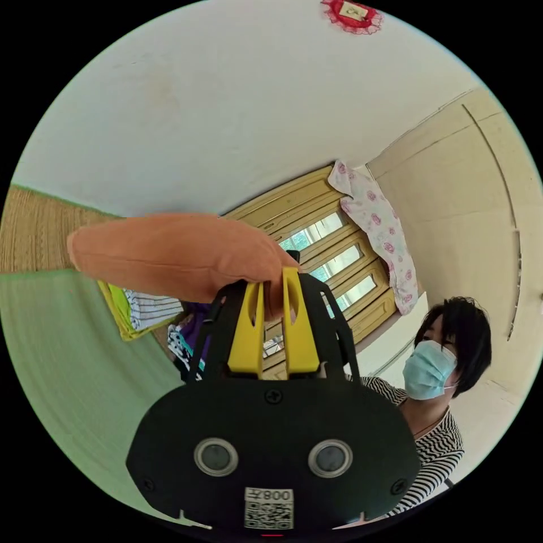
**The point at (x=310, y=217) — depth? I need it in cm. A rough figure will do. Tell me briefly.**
Along the camera's viewing axis, the point at (x=310, y=217) is 139 cm out.

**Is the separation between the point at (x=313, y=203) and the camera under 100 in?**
Yes

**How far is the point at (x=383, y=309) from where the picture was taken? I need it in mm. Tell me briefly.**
The distance between the lens and the point at (x=383, y=309) is 1606 mm.

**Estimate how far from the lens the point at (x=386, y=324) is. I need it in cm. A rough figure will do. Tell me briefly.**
The point at (x=386, y=324) has a depth from the camera of 165 cm.

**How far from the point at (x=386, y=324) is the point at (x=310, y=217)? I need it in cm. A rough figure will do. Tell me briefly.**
Measured in 3D, the distance from the point at (x=310, y=217) to the point at (x=386, y=324) is 161 cm.

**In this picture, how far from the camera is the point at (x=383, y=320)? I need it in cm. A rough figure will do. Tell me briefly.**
The distance between the lens and the point at (x=383, y=320) is 164 cm.

